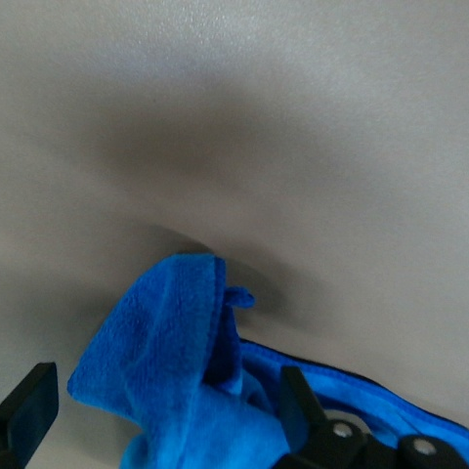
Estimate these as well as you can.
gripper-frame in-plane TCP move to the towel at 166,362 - 2 mm left, then 9 mm up
